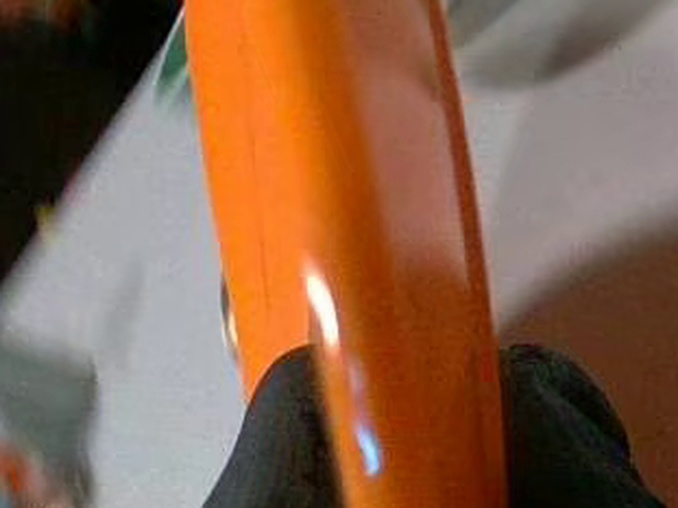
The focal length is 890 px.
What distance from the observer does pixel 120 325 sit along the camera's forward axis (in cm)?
55.9

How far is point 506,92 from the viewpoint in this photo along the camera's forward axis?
282mm

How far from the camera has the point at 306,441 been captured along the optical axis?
7.1 centimetres

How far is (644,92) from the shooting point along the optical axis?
0.229 metres

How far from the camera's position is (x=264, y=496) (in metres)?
0.067

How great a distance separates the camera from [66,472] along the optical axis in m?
0.523

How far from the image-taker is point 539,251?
0.240 meters
